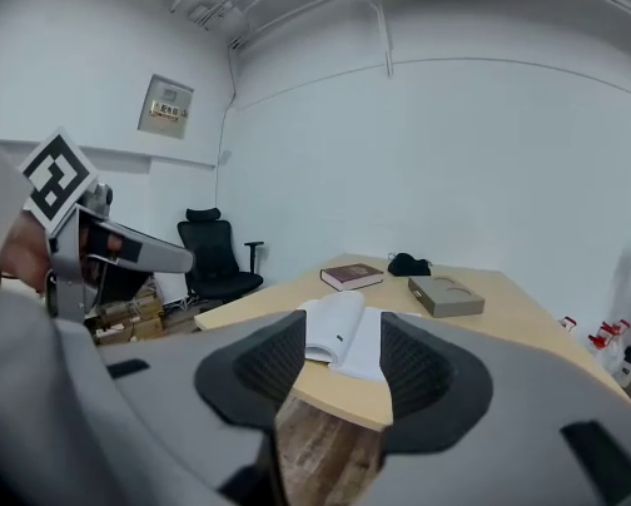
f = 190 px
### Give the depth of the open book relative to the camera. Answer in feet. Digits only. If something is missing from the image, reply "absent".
1.3

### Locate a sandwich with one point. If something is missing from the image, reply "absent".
absent

